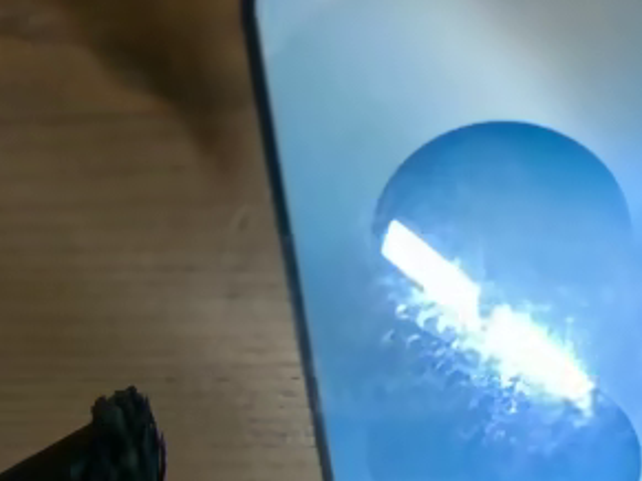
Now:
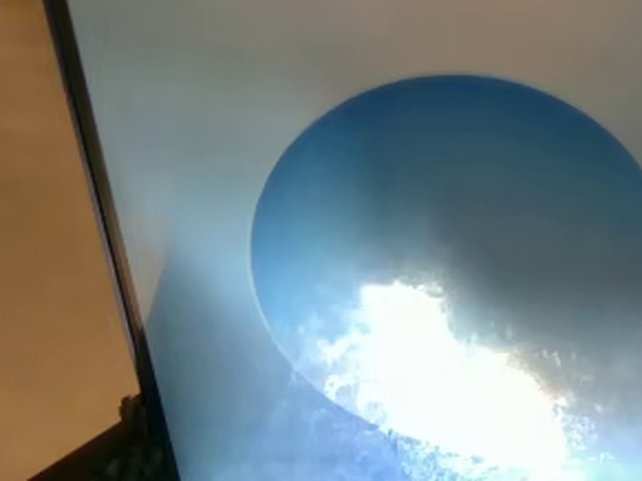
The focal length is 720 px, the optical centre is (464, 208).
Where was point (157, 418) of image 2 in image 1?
on the gripper
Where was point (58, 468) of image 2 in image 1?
on the gripper
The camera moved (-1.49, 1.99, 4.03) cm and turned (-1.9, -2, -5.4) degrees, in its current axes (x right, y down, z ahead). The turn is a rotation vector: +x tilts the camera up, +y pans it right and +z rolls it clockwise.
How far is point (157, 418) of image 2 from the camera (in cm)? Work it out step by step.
Same point in image 1: it moves with the camera, so can't triangulate
Depth ≈ 8.6 cm
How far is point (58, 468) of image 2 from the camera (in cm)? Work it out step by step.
Same point in image 1: it moves with the camera, so can't triangulate
Depth ≈ 7.5 cm
